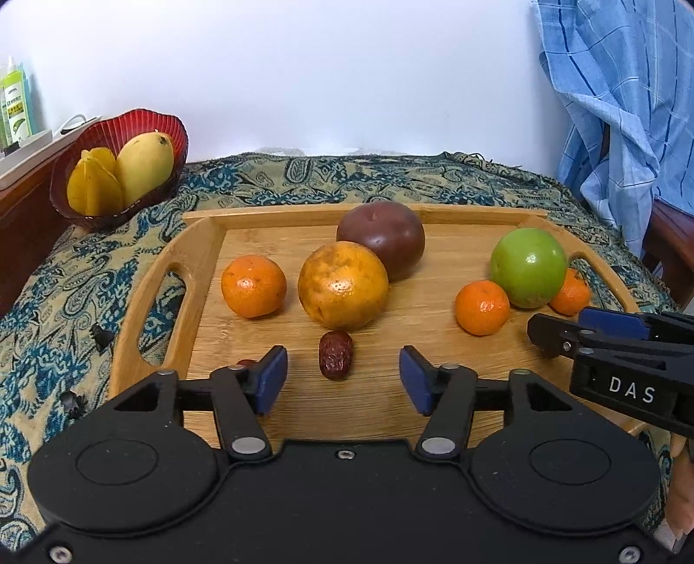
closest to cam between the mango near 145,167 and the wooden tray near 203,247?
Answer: The wooden tray
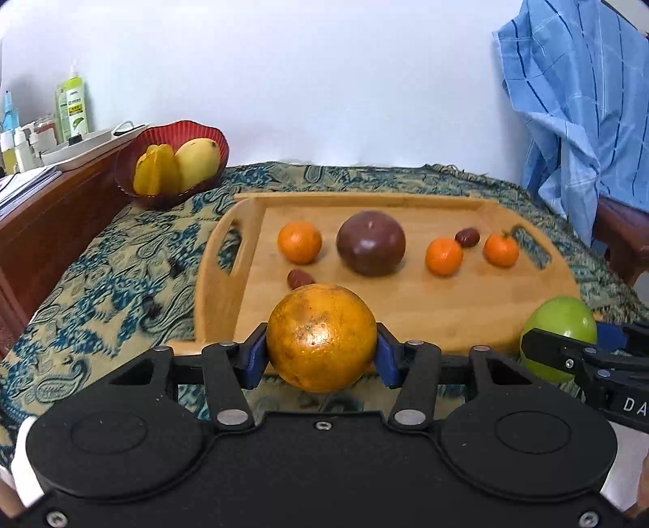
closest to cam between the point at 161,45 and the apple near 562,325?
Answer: The apple near 562,325
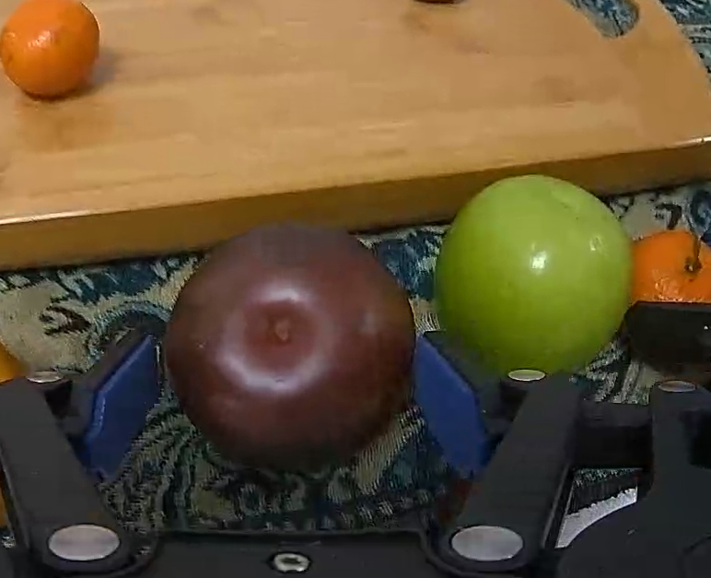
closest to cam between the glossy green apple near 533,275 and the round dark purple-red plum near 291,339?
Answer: The round dark purple-red plum
